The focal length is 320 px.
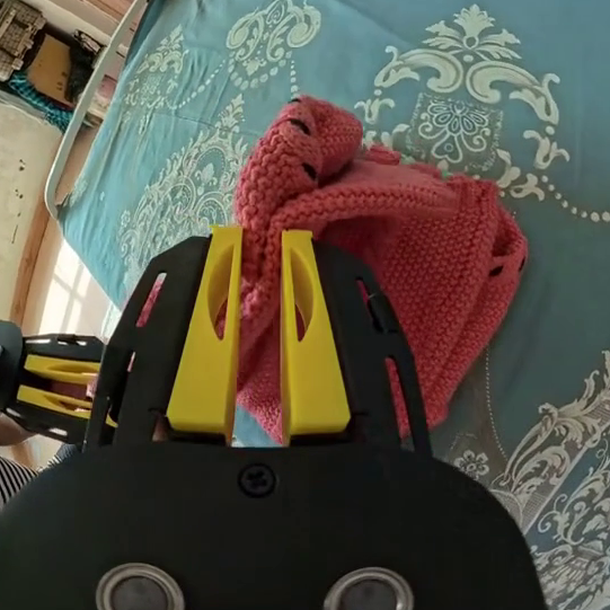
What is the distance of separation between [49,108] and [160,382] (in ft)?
8.448

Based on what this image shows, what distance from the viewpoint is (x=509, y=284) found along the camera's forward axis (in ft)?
0.905

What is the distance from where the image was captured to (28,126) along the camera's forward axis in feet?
5.699

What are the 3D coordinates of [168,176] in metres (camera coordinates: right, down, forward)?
(-0.277, -0.256, 0.565)

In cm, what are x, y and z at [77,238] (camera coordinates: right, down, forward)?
(-65.7, -16.8, 74.7)

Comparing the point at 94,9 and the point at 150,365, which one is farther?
the point at 94,9

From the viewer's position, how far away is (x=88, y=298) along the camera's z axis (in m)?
1.787

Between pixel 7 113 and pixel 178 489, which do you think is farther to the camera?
pixel 7 113

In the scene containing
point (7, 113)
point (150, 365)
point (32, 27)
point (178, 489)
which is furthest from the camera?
point (7, 113)

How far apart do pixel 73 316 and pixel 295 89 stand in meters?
2.229

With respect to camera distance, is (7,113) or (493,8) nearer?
(493,8)

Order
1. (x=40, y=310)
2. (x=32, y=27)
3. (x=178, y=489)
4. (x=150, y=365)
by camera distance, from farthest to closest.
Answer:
(x=40, y=310), (x=32, y=27), (x=150, y=365), (x=178, y=489)

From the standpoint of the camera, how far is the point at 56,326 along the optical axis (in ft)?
6.693

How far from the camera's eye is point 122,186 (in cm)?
64.8

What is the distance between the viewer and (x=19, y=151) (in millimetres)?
1796

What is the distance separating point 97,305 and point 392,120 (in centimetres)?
196.8

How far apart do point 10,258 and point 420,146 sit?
3549mm

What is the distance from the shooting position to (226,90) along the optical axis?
0.499 m

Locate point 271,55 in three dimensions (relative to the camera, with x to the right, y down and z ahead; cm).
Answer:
(-4.9, -44.3, 45.0)

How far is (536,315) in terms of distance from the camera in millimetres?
285

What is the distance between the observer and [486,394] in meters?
0.306

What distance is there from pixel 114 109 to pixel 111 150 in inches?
6.21

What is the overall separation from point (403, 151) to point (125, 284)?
1.923 ft
